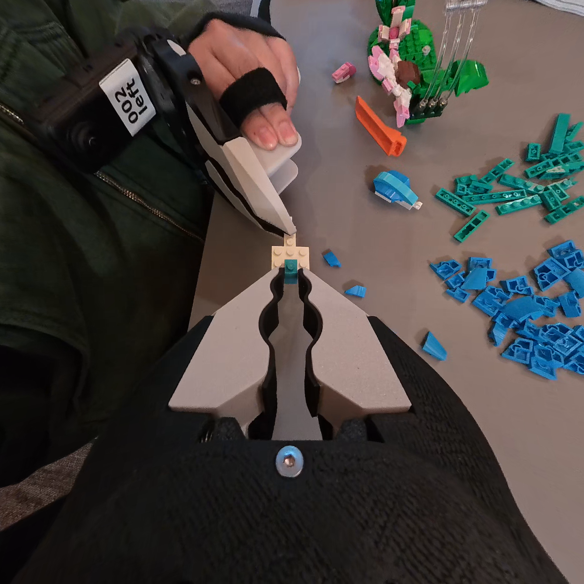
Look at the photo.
Operator: Is the spot at [516, 490] more in the foreground than the spot at [133, 168]?
Robot: yes
Operator: camera distance: the spot at [204, 106] less than the spot at [74, 162]?
Robot: yes
Operator: How far off is the spot at [42, 76] from whoever took this picture?
Robot: It's 168 mm away.
Operator: Okay, the spot at [151, 150] versus the spot at [466, 326]: which one's closer to the camera?
Robot: Going with the spot at [466, 326].
